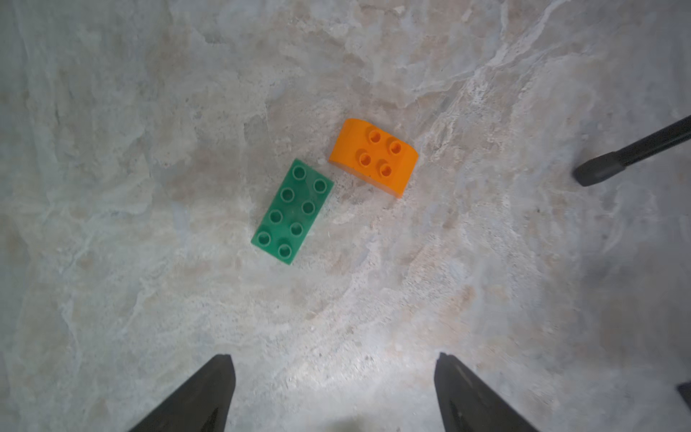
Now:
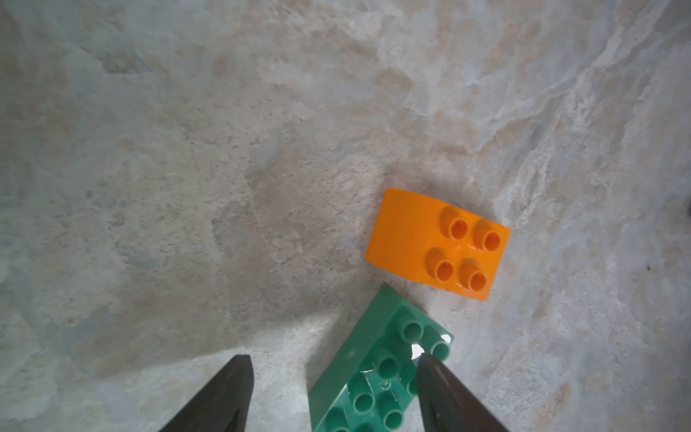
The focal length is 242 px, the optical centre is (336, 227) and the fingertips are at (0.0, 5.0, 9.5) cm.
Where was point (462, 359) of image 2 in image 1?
[389, 245]
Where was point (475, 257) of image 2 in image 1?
[385, 156]
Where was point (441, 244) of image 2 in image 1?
[365, 145]
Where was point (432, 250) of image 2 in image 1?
[360, 149]
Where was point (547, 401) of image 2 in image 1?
[455, 296]
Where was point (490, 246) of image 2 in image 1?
[395, 150]
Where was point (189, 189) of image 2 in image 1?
[235, 104]
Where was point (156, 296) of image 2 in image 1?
[209, 160]
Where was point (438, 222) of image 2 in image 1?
[365, 132]
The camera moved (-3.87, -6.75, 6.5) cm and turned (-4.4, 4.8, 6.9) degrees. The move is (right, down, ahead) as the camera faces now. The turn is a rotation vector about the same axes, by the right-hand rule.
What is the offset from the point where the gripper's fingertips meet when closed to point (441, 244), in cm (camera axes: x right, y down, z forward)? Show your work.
Same point in image 1: (365, 145)
Lens distortion: small, but non-square pixels can throw off triangulation
Depth by eye ≈ 9.3 cm
Right of the camera = (x − centre x) × depth ÷ focal length = (441 − 336) × 9.3 ÷ 242 = 4.0 cm
Down from the camera = (y − centre y) × depth ÷ focal length = (244 − 227) × 9.3 ÷ 242 = 0.7 cm
From the fingertips = (right, down, depth) − fingertips = (4.0, 0.7, 9.3) − (0.0, 5.0, 9.5) = (4.0, -4.3, -0.2) cm
Between the fingers? no
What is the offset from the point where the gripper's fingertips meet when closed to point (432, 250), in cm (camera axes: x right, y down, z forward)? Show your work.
Same point in image 1: (360, 149)
Lens distortion: small, but non-square pixels can throw off triangulation
Depth by eye ≈ 9.2 cm
Right of the camera = (x − centre x) × depth ÷ focal length = (432 − 336) × 9.2 ÷ 242 = 3.6 cm
Down from the camera = (y − centre y) × depth ÷ focal length = (250 − 227) × 9.2 ÷ 242 = 0.9 cm
From the fingertips = (right, down, depth) − fingertips = (3.6, 0.9, 9.2) − (0.0, 5.0, 9.5) = (3.6, -4.1, -0.3) cm
Between the fingers? no
